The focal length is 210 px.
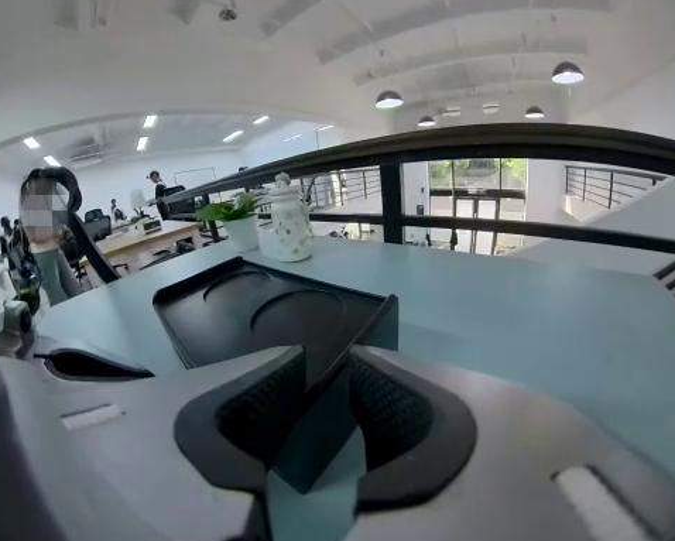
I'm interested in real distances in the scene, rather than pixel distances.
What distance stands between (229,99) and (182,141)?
2.417 metres

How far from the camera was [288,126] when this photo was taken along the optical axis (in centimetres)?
472.9

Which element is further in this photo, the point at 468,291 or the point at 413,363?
the point at 468,291

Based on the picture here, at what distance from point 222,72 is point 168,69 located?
83.6 centimetres

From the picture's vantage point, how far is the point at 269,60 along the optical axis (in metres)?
2.541

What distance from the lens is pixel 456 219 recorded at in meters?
0.522

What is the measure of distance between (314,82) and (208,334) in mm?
5130

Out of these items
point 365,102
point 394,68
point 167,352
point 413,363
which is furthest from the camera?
point 365,102

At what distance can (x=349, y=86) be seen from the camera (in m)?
4.125

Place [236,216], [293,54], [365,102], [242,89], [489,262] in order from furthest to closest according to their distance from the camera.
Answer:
[365,102] > [293,54] > [242,89] > [236,216] > [489,262]

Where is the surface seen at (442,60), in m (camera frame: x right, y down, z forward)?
(2.413, -4.442, 3.041)

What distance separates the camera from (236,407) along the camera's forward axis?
0.205 feet

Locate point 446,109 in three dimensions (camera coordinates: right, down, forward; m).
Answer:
(3.096, -4.270, 4.483)

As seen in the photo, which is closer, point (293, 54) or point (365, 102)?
point (293, 54)

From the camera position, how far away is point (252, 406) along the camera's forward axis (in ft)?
0.231

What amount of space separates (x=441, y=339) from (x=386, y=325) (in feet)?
0.389

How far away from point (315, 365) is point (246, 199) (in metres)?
0.520

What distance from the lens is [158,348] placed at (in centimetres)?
24.2

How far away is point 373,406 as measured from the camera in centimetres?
9.1

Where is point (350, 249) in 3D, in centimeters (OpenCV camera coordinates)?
(3.4, -5.2, 53.1)

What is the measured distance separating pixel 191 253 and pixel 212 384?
0.752 m

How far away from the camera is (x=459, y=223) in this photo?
1.705 ft

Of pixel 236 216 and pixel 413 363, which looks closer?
pixel 413 363
